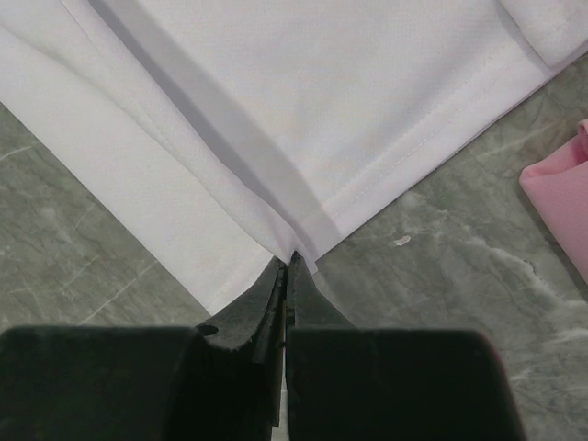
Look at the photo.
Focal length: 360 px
### From this vantage point, how far off is the spot at pixel <525, 118>?
~14.1 centimeters

### What depth does the camera see the spot at pixel <352, 30> at?
~14.1 centimeters

### Next: the spot at pixel <503, 173> or the spot at pixel <139, 182>, which is closer to the camera?
the spot at pixel <503, 173>

### The spot at pixel <297, 109> nearer to the lens than the spot at pixel <116, 271>? Reply YES or NO.
YES

### Say how far the spot at pixel <139, 182> is from the spot at pixel <116, 271>.
~5.5 centimeters

### What depth would a depth sensor at the camera report for the spot at pixel <393, 134>?
~15.0 centimeters

### How far do you reckon the spot at pixel <352, 30> is from the spot at pixel <393, 134>?
~4.4 centimeters

### Find the distance between the spot at pixel <503, 173> and the spot at pixel <297, 109>.
~9.0 centimeters

